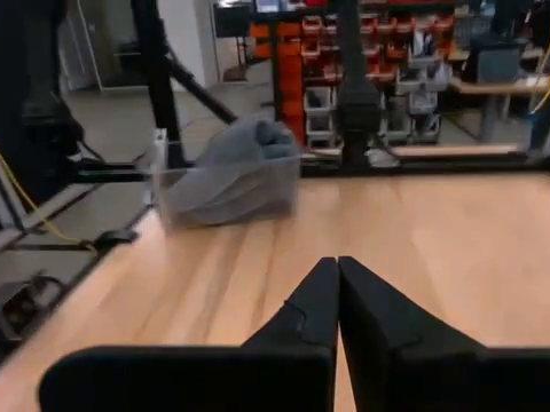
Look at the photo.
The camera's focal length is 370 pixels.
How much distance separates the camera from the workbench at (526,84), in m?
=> 1.887
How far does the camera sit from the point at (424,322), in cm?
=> 6.5
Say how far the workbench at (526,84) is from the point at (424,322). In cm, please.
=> 235.0
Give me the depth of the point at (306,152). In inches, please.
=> 33.3
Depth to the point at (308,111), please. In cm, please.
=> 215.6
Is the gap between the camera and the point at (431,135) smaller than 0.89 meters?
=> No.
